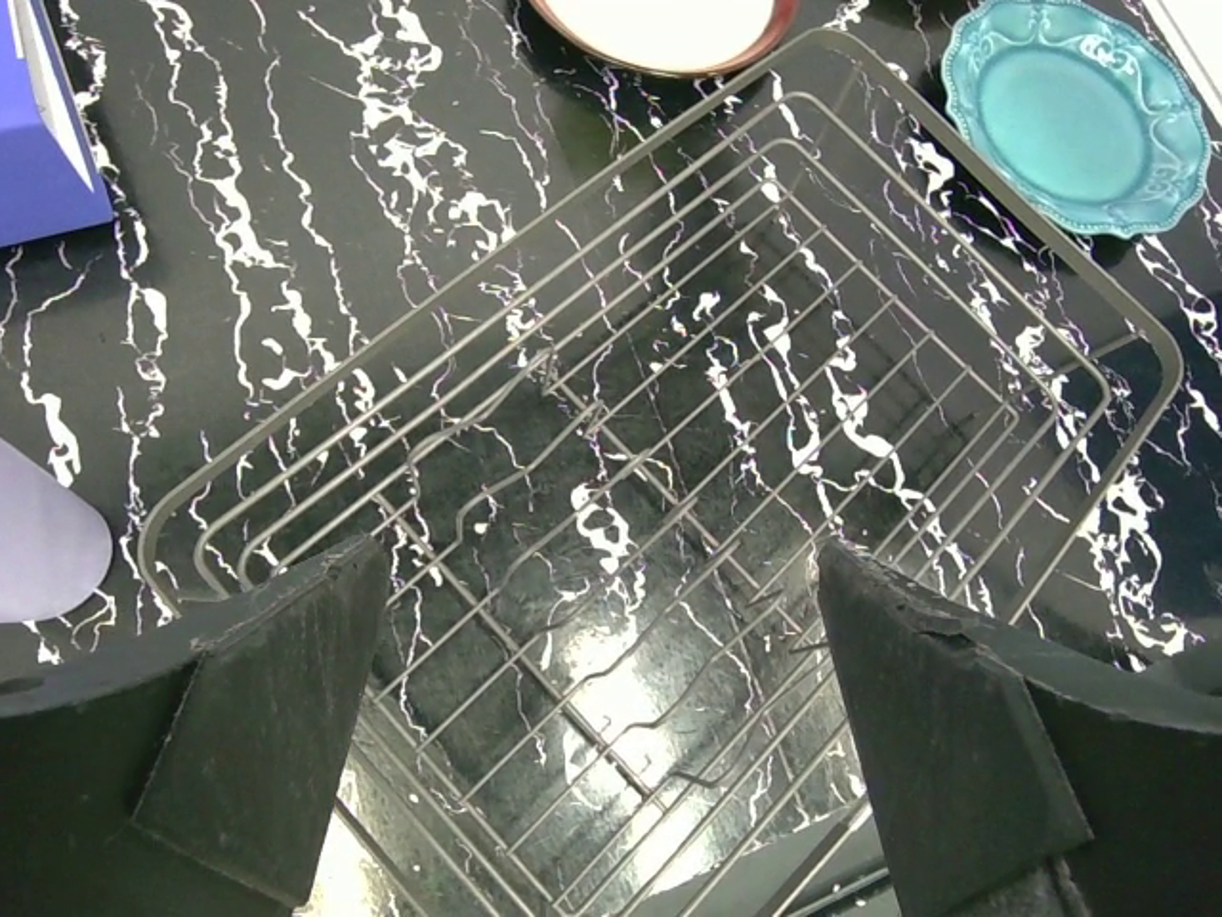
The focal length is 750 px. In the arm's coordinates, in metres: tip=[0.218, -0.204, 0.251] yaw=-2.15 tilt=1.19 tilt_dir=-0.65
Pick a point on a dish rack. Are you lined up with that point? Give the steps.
Dish rack: at (749, 352)
Where the gripper would land if lowered straight down: (527, 648)
Error right in the image ≈ 0.123 m
Error up in the image ≈ 0.175 m
Image right, in the arm's axes = (cos(yaw), sin(yaw)) = (cos(-2.15), sin(-2.15)) = (-0.547, -0.837)
Image up, in the arm's axes = (-sin(yaw), cos(yaw)) = (0.837, -0.547)
Move = error right * image right + error up * image up = 0.123 * (-0.547, -0.837) + 0.175 * (0.837, -0.547) = (0.079, -0.199) m
New position = tip + move = (0.218, -0.204) + (0.079, -0.199) = (0.297, -0.403) m
Length of the move = sqrt(0.079^2 + (-0.199)^2) = 0.214 m
Lined up (within 0.02 m)? 0.214 >= 0.02, so no
